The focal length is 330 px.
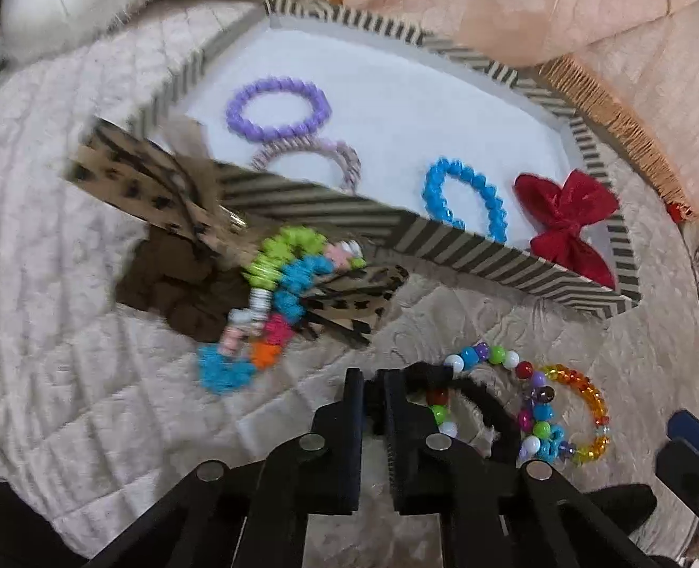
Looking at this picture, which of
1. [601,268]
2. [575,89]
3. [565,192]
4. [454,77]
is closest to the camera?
[601,268]

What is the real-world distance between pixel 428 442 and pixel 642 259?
0.337 m

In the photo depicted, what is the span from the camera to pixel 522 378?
0.479ft

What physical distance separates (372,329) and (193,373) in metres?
0.080

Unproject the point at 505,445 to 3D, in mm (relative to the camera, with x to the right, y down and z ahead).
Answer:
(69, 71, 121)

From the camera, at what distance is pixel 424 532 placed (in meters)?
0.111

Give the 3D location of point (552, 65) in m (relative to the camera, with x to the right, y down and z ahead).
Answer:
(0.238, -0.272, 0.275)

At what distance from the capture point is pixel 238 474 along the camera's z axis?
0.224 feet

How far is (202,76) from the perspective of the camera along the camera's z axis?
0.570 ft

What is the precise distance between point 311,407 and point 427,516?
7.2 cm

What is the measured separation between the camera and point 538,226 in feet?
0.661

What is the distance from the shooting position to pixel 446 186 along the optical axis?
0.193 metres

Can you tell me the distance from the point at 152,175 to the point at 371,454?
13.4 centimetres

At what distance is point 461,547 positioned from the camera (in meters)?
0.043

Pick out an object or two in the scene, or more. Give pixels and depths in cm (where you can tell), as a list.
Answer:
- brown scrunchie (174, 285): 11.3 cm
- black scrunchie (487, 407): 13.0 cm
- orange bead bracelet (587, 412)
- leopard bow (153, 178): 9.1 cm
- bright bead bracelet (280, 279)
- multicolour bead bracelet (487, 354)

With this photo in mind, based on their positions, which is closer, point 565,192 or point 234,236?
point 234,236

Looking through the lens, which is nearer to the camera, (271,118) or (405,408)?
(405,408)

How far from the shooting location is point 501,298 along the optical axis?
172 millimetres
